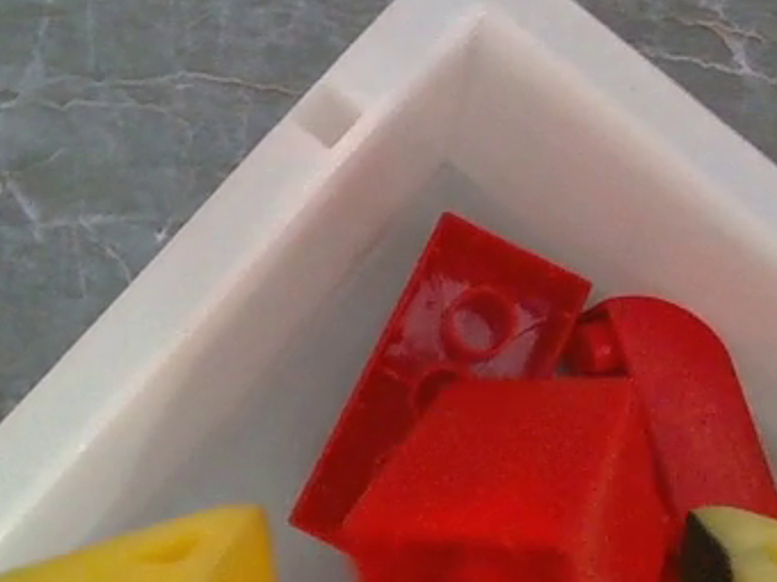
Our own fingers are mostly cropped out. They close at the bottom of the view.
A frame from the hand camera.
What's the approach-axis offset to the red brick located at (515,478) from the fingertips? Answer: 2 cm
